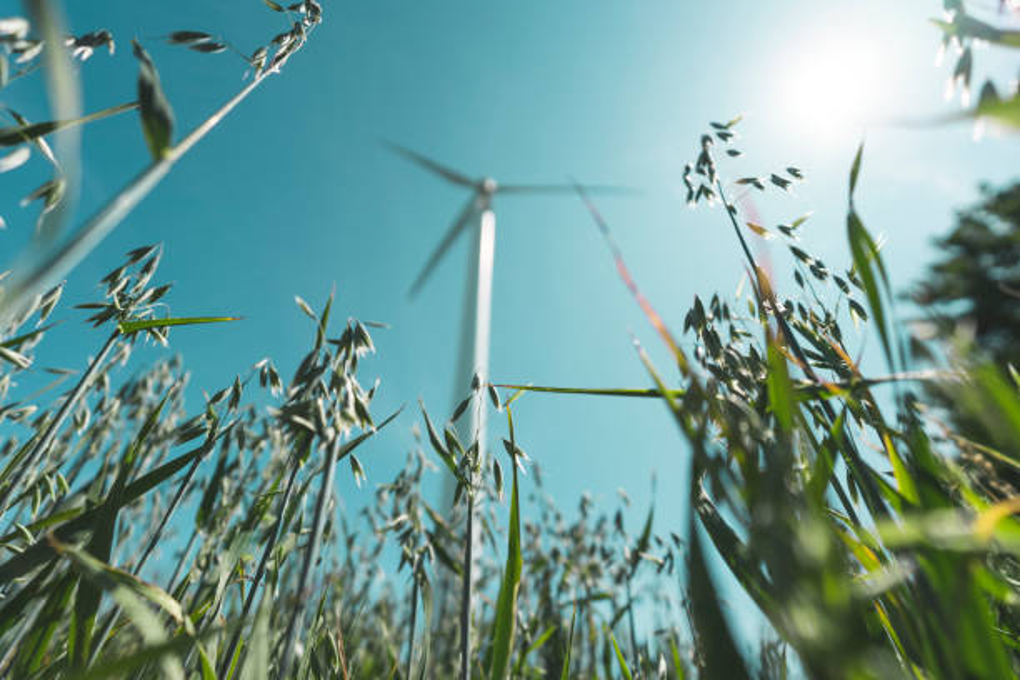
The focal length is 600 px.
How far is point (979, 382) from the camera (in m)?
0.441
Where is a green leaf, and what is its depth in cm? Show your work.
Pixel: (869, 277)
Opposite edges: (852, 209), (892, 364)
Size in the image = sqrt((892 - 852)^2 + (364 - 209)^2) = 160 px
Physical size ≈ 12.8 cm
Depth = focal length * physical size / size in the image = 600 * 12.8 / 160 = 48.0 cm
